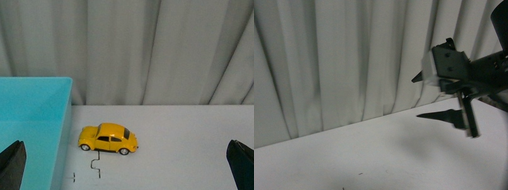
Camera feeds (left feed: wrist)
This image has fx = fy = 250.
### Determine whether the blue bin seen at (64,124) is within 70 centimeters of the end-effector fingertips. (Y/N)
Y

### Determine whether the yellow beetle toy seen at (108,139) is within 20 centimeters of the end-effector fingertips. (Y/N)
N

